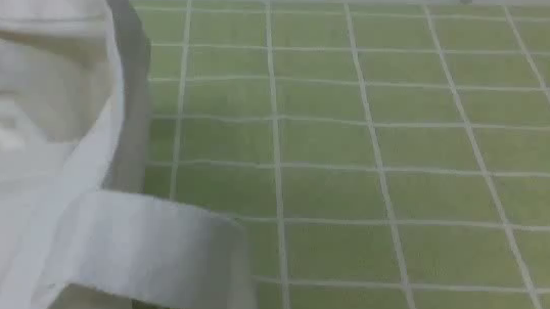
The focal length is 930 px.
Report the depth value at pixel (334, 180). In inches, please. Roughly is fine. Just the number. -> 17
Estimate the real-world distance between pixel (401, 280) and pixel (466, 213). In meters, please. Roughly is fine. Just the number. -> 0.06
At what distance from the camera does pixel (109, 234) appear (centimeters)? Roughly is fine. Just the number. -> 21
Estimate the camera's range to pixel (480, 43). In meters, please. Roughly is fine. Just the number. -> 0.56
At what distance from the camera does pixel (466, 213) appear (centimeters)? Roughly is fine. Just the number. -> 42
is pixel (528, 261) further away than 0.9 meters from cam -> no
